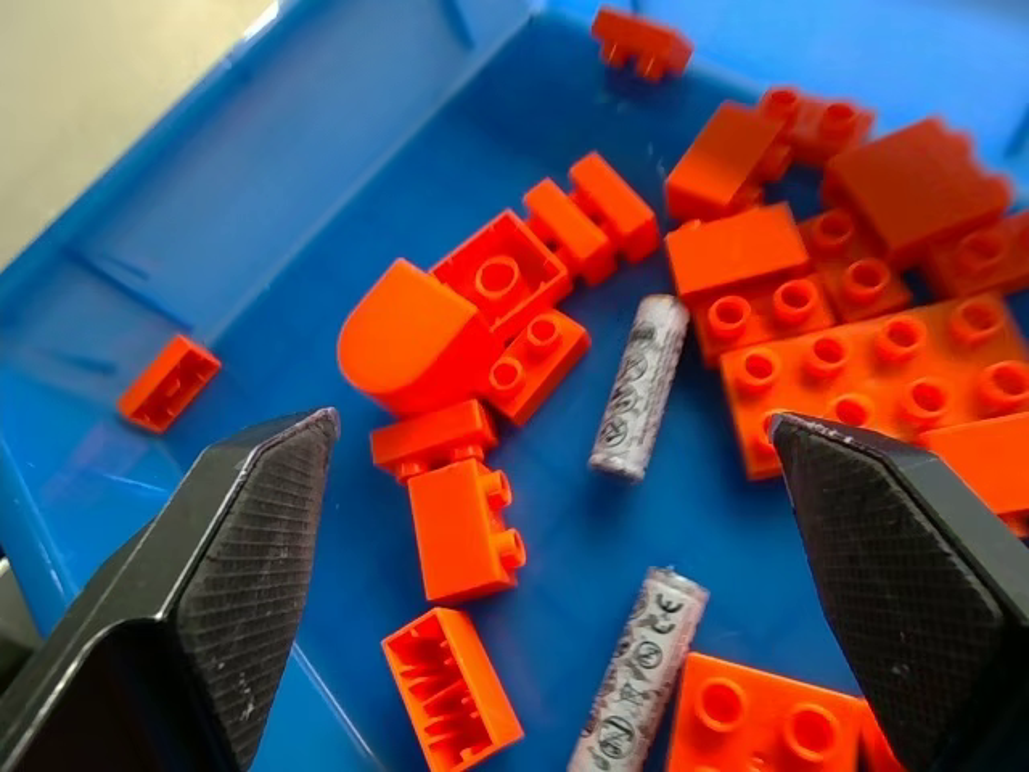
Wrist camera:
How long is the batteries at pixel (637, 388), as best you can tell? Round it. Say it as you would aloud. Answer: Two inches.
Say the depth of the batteries at pixel (637, 388). Round it. Say it as you would aloud. Answer: Six inches.
